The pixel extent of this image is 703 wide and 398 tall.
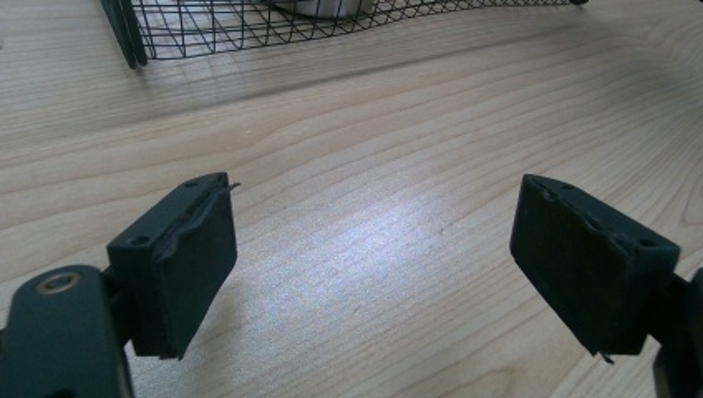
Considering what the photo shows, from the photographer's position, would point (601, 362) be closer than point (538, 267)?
No

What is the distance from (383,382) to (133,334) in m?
0.07

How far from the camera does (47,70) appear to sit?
15.3 cm

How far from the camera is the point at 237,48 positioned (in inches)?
7.33

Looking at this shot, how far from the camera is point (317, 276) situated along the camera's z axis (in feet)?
0.42

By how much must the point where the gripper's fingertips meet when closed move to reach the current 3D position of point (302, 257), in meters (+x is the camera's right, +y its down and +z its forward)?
(-0.022, 0.026, 0.023)

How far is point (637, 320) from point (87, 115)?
18.8 centimetres

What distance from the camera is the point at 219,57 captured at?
18.1cm

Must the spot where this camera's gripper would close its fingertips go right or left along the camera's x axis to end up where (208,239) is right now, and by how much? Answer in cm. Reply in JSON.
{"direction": "left", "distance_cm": 3.8}

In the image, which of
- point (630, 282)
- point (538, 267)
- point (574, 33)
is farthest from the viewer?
point (574, 33)

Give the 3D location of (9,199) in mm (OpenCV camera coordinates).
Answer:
(-115, 0, 120)

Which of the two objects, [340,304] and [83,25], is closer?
[340,304]

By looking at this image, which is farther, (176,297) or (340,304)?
(340,304)

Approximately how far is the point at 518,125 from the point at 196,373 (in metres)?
0.19

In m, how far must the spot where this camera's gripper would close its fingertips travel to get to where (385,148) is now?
0.07

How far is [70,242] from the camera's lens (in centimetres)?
11.6

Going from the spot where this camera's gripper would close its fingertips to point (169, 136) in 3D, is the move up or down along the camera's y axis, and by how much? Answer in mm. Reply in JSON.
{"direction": "up", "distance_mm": 21}

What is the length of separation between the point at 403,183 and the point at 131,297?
116mm

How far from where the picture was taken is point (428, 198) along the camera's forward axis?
6.23 inches

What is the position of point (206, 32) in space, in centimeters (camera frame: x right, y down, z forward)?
(-7.6, -8.7, 18.7)

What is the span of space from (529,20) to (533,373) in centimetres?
26.7

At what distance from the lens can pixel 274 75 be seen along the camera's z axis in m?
0.18

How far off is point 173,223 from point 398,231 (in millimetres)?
91

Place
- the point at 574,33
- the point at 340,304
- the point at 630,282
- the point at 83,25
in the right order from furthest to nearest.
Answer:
1. the point at 574,33
2. the point at 83,25
3. the point at 340,304
4. the point at 630,282

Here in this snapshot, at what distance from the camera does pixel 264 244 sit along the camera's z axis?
5.13 inches

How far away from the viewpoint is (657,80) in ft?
0.90

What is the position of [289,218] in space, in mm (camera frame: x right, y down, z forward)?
(-24, 7, 139)
